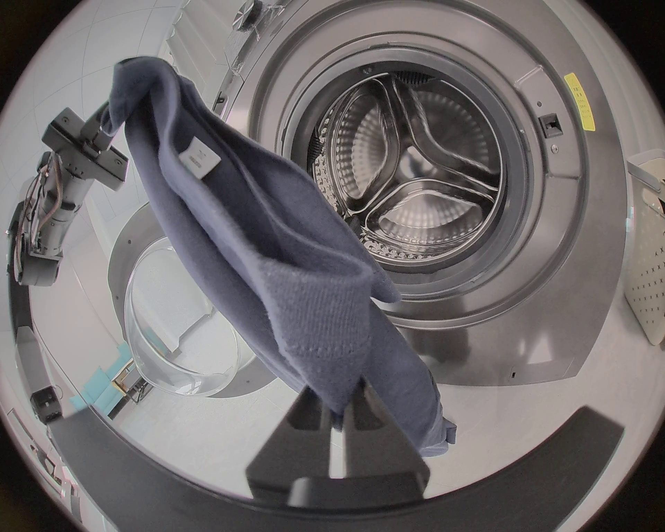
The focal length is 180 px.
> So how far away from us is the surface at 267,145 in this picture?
~24.2 centimetres
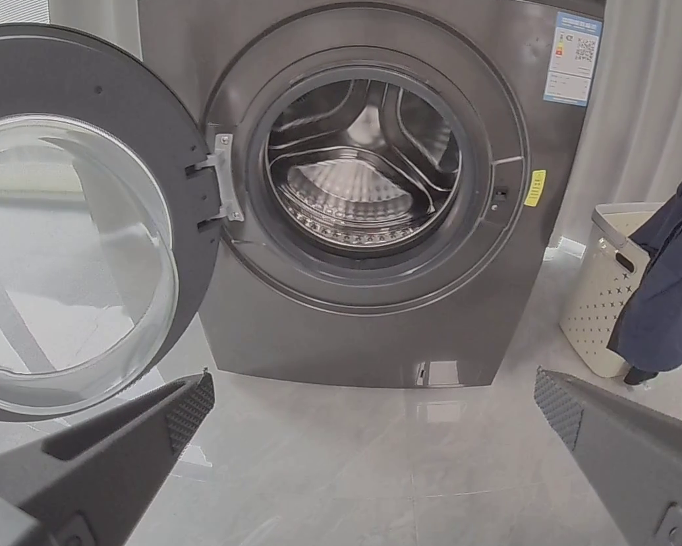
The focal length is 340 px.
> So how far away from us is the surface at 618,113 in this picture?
~81.1 centimetres
